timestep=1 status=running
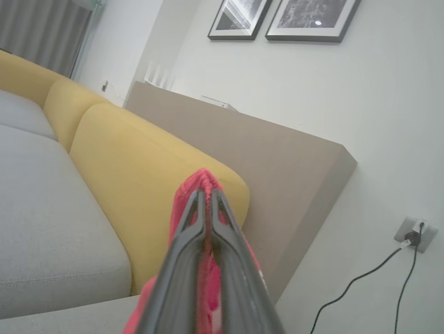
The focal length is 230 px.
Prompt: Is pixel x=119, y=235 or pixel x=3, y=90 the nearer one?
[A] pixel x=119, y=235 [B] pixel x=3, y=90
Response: [A] pixel x=119, y=235

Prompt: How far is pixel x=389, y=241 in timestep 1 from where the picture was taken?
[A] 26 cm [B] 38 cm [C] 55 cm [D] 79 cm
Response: [D] 79 cm

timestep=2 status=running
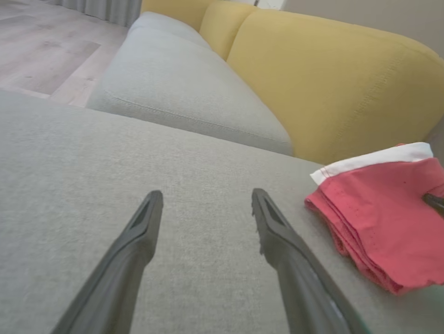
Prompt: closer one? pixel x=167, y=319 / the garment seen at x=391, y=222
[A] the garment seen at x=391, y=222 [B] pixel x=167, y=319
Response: [B] pixel x=167, y=319

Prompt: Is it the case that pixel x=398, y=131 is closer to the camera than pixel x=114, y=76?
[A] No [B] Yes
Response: [A] No

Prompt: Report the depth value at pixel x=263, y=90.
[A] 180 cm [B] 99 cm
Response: [B] 99 cm

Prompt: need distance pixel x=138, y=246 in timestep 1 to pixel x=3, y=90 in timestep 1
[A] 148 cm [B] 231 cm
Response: [B] 231 cm

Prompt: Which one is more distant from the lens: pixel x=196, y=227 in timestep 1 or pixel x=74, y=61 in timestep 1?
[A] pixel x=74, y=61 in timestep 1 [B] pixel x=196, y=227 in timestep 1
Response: [A] pixel x=74, y=61 in timestep 1

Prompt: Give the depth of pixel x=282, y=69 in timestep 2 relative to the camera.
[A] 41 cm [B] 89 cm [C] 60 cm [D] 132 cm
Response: [B] 89 cm

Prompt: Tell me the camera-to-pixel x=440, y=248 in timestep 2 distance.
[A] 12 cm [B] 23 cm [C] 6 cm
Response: [B] 23 cm

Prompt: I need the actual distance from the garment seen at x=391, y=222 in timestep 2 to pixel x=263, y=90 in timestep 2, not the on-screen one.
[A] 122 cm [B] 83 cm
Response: [B] 83 cm

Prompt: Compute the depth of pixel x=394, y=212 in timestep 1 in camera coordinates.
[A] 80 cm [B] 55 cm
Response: [A] 80 cm

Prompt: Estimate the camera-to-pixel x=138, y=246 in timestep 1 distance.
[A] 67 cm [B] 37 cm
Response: [A] 67 cm

